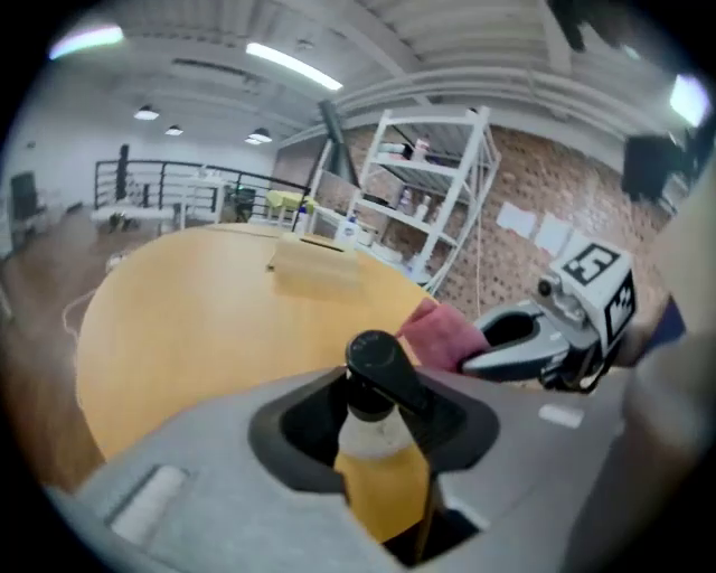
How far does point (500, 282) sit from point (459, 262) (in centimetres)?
41.4

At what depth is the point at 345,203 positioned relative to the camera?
256.0 cm

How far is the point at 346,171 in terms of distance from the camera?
18.10 inches

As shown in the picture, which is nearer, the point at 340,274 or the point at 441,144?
the point at 340,274

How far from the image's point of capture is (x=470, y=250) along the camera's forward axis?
1382 millimetres

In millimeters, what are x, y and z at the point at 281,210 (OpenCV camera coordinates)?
(-1151, -1003, 2076)

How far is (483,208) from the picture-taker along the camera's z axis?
4.128 ft

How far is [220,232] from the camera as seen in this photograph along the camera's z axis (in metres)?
0.472

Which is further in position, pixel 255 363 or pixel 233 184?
pixel 233 184

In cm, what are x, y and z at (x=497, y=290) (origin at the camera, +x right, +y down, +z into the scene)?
(113.6, 5.8, 123.3)

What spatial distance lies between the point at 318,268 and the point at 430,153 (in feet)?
6.259

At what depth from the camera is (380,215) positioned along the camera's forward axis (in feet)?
6.826

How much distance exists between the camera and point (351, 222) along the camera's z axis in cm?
67.0

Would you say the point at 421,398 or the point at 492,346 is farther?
the point at 492,346

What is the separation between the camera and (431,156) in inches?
59.21

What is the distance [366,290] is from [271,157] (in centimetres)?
638.6

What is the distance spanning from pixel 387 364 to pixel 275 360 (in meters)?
0.205
